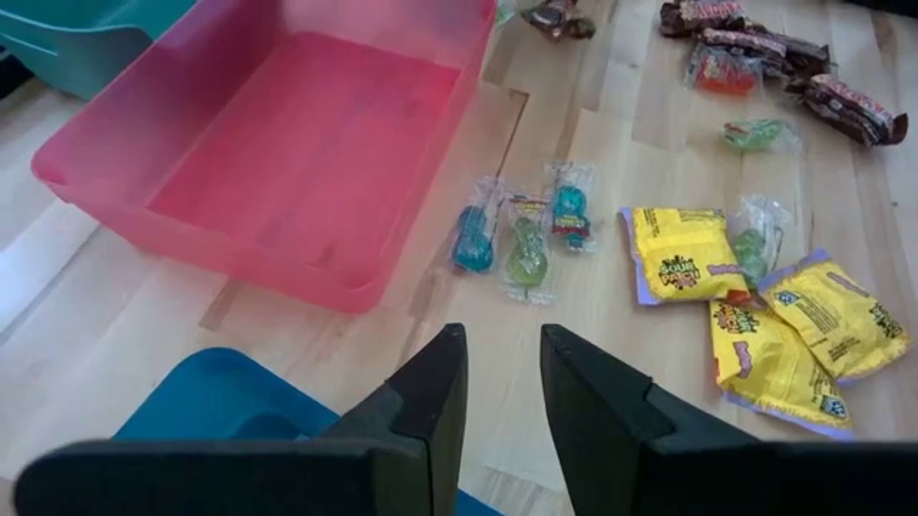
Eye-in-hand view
Operator: Which way should the gripper move sideways to bump into the yellow packet at [852, 334], right or left, from the camera's view?
Robot: Right
Operator: Would taping a card over the right half of the image leave the yellow packet at [852, 334] mostly uncovered?
Robot: No
